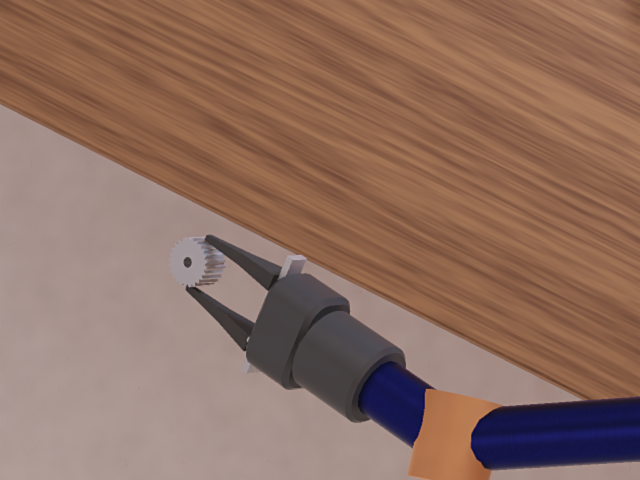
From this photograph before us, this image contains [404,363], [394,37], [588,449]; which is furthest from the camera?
[394,37]

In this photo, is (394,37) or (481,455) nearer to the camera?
(481,455)

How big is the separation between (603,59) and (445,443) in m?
0.513

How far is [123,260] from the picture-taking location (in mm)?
2622

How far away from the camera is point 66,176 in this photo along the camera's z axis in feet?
8.632

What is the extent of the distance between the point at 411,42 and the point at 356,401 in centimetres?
44.8

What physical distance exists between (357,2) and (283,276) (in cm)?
38.3

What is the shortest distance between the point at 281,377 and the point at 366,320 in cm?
95.1

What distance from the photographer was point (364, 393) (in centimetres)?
163.2

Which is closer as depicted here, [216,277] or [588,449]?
[588,449]

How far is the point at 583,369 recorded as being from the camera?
196.6 cm

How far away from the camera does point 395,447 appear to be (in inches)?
102.47

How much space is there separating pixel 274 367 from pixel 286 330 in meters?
0.028

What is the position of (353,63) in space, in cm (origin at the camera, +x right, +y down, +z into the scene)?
(2.7, -14.2, 199.1)

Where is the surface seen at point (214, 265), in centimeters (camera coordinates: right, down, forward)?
(-7.4, 1.8, 173.2)

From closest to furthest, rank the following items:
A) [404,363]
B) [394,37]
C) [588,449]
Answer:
[588,449] → [404,363] → [394,37]

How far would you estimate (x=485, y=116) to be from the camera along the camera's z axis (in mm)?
1987

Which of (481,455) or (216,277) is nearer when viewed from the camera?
(481,455)

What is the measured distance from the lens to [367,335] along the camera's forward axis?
1646mm

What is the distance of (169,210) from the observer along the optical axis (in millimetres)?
2628

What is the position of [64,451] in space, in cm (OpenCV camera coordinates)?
(-26.9, 22.3, 260.0)

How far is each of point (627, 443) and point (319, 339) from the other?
0.739 ft

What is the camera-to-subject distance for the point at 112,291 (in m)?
2.618
